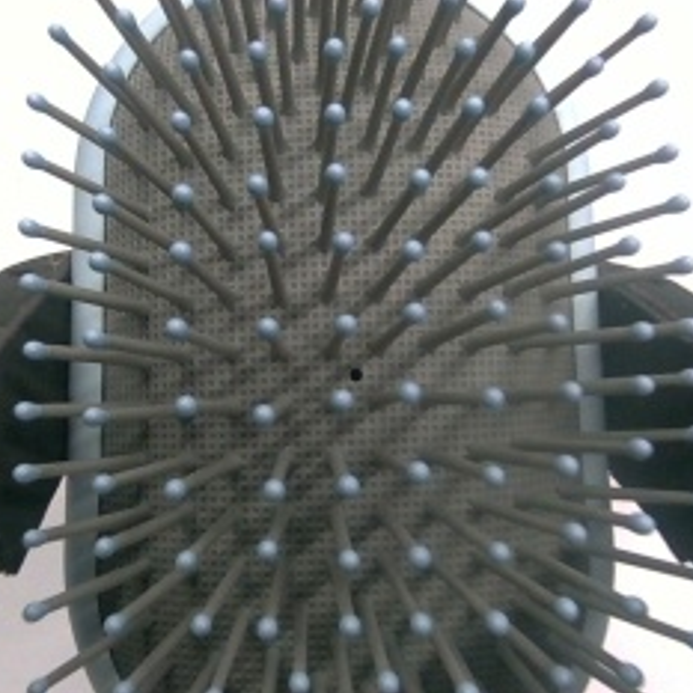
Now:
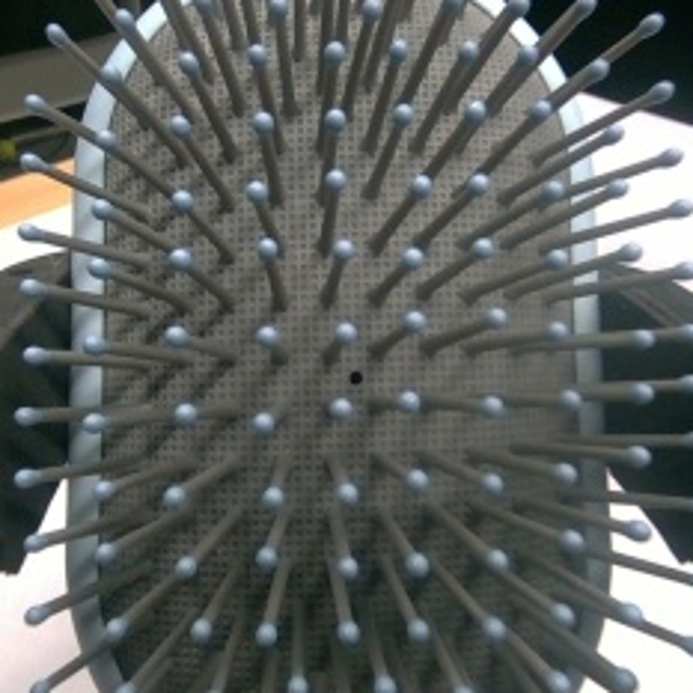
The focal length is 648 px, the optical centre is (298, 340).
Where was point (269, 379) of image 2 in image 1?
moved
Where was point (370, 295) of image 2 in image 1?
moved
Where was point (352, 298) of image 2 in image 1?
moved
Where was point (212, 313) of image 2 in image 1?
moved
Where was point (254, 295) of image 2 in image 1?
moved
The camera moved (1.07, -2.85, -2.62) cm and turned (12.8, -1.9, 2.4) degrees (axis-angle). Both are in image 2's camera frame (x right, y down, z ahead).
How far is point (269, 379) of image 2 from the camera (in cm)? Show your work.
In image 1: it moved, so can't triangulate
Depth by eye: about 8.9 cm
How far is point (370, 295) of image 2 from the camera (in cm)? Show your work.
In image 1: it moved, so can't triangulate
Depth by eye: about 8.8 cm
